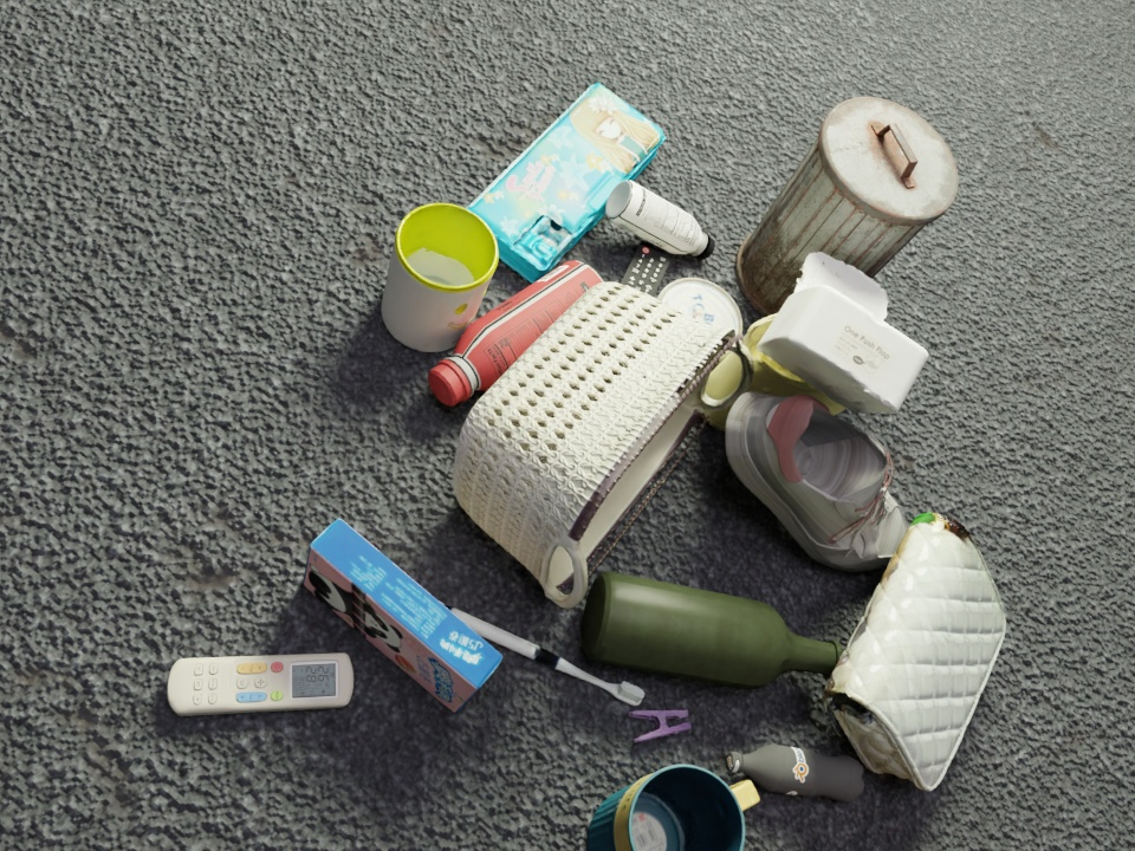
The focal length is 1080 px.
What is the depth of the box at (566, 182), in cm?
103.2
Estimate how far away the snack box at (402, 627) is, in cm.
78.0
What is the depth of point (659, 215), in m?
1.006
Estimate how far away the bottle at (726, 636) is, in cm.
85.8
